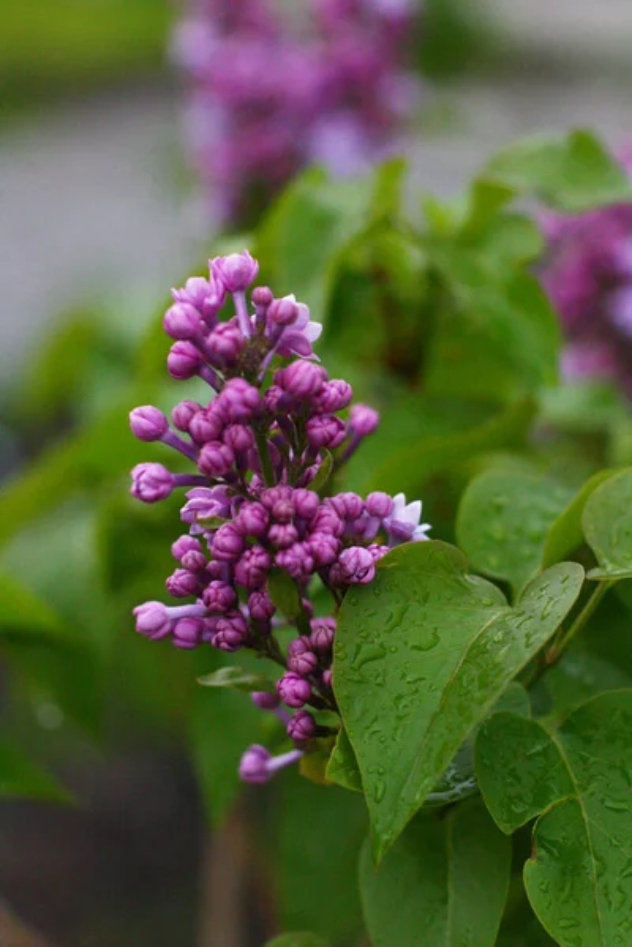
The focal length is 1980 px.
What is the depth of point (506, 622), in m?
0.336
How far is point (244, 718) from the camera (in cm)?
46.4
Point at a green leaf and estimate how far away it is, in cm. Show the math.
Pixel: (432, 668)
Edges: (375, 851), (482, 580)
Apparent size = sqrt((482 - 375)**2 + (851 - 580)**2) = 291 px
Actual size ~ 4.9 cm
Depth = focal length * actual size / apparent size = 1980 * 4.9 / 291 = 33.3 cm
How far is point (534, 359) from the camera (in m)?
0.473
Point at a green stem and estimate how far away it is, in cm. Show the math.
Pixel: (575, 625)
Edges: (544, 670), (609, 581)
Apparent size = sqrt((609 - 544)**2 + (670 - 581)**2) = 110 px
Actual size ~ 2.0 cm
Depth = focal length * actual size / apparent size = 1980 * 2.0 / 110 = 36.0 cm
